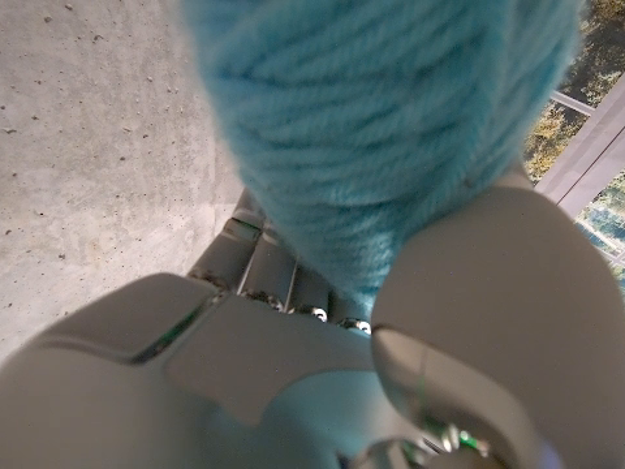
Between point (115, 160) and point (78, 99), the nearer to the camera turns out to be point (78, 99).
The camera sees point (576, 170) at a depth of 51 cm.
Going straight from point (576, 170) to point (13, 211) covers 95 cm.
